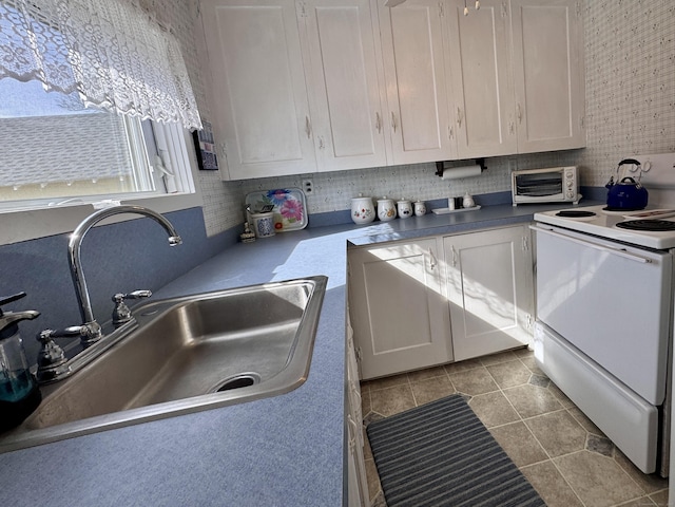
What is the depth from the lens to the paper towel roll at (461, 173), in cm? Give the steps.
Opposite edges: (441, 177), (482, 171)
Actual size across the line of sight ≈ 28.6 cm
Size in the image = √((482 - 441)² + (177 - 171)²) = 41 px
Focal length ≈ 340 px
Depth = focal length × actual size / size in the image = 340 × 28.6 / 41 = 237.2 cm
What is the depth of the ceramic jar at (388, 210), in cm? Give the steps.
Opposite edges: (385, 196), (385, 221)
Actual size across the line of sight ≈ 17.1 cm
Size in the image = 221 - 196 = 25 px
Depth = focal length × actual size / size in the image = 340 × 17.1 / 25 = 232.6 cm
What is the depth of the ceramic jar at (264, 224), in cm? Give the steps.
Opposite edges: (262, 213), (262, 238)
Actual size across the line of sight ≈ 16.7 cm
Size in the image = 238 - 213 = 25 px
Depth = focal length × actual size / size in the image = 340 × 16.7 / 25 = 227.1 cm
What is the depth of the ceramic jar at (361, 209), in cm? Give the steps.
Opposite edges: (362, 194), (362, 225)
Actual size across the line of sight ≈ 20.3 cm
Size in the image = 225 - 194 = 31 px
Depth = focal length × actual size / size in the image = 340 × 20.3 / 31 = 222.6 cm
